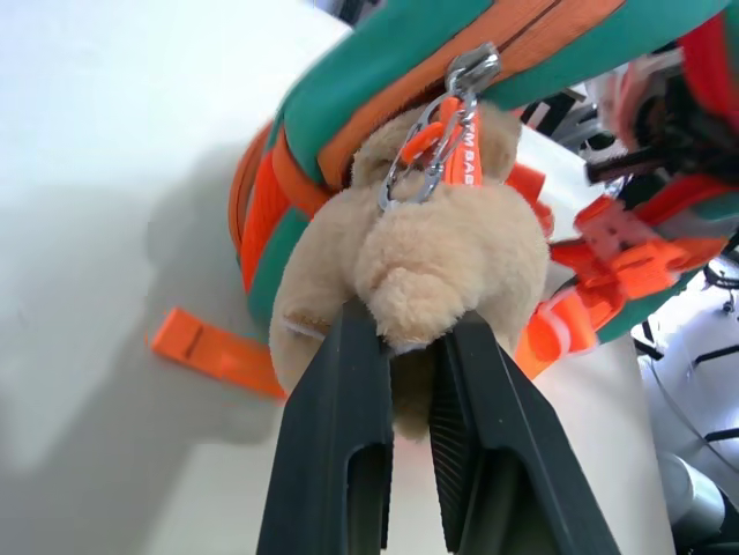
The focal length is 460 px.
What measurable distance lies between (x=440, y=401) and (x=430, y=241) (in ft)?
0.089

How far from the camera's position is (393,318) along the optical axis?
0.072m

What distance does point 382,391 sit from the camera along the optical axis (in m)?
0.064

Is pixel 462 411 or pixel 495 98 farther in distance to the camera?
pixel 495 98

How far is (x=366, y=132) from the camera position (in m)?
0.123

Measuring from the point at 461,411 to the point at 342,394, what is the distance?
17mm

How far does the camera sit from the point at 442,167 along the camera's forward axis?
94 mm

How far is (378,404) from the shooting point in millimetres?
62

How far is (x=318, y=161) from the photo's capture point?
0.447ft

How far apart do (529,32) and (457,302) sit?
0.236 ft

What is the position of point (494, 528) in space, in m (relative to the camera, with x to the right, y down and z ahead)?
(0.018, 0.035, 0.063)

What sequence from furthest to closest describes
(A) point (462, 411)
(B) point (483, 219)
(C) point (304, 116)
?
(C) point (304, 116) → (B) point (483, 219) → (A) point (462, 411)

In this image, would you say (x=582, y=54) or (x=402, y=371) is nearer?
(x=402, y=371)

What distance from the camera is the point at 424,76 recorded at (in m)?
0.114

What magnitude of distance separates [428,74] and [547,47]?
2.9 centimetres

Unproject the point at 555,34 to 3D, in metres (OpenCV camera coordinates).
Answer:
(0.044, -0.057, 0.105)

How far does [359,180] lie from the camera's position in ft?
0.374
